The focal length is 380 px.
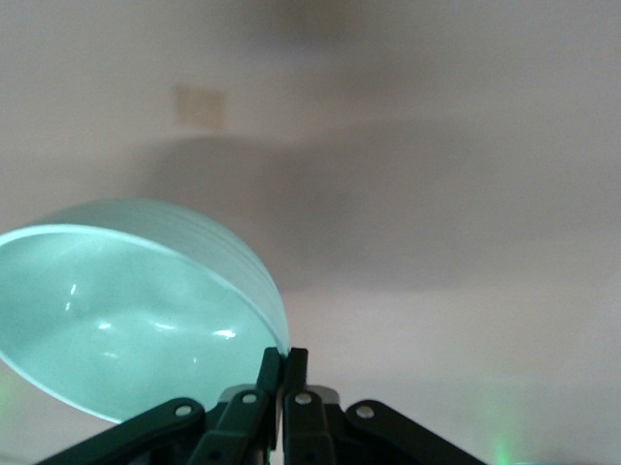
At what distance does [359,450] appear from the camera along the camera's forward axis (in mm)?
106

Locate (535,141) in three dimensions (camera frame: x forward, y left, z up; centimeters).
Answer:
(21.1, -12.6, 5.2)

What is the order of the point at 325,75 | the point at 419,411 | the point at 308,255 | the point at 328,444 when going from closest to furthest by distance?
the point at 328,444 < the point at 325,75 < the point at 308,255 < the point at 419,411

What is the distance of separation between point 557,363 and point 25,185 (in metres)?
0.453

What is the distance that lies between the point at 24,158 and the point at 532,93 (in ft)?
1.023

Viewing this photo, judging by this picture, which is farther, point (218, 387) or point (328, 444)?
point (218, 387)

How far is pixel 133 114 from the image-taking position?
0.728 feet

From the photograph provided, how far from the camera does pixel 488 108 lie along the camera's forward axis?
0.663 ft

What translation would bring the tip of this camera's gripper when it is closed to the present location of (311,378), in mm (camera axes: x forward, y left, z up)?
(219, -10, -88)

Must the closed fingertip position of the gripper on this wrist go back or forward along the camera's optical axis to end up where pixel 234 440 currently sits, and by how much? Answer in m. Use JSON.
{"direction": "back", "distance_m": 0.072}

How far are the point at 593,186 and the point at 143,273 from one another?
266 mm

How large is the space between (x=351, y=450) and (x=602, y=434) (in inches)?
17.79

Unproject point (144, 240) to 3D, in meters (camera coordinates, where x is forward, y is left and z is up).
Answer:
(0.124, 0.056, -0.002)

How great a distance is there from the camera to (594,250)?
0.254m

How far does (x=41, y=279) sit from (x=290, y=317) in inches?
7.61

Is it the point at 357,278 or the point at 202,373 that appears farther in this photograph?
the point at 357,278

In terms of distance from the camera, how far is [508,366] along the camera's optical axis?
13.48 inches

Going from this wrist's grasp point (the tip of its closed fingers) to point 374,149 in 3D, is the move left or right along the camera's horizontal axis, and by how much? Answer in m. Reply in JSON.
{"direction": "right", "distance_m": 0.047}

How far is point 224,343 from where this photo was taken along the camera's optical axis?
0.212 meters

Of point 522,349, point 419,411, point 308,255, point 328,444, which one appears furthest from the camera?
point 419,411

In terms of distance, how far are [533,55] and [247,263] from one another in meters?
0.172

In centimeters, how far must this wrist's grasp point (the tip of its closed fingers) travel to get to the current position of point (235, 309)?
5.8

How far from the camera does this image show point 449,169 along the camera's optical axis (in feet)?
0.742

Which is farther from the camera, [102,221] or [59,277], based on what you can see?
[59,277]

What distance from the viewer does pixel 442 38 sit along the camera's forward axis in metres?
0.183

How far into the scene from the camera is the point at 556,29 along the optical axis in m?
0.177

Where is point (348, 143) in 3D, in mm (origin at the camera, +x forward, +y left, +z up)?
(222, -21, 53)
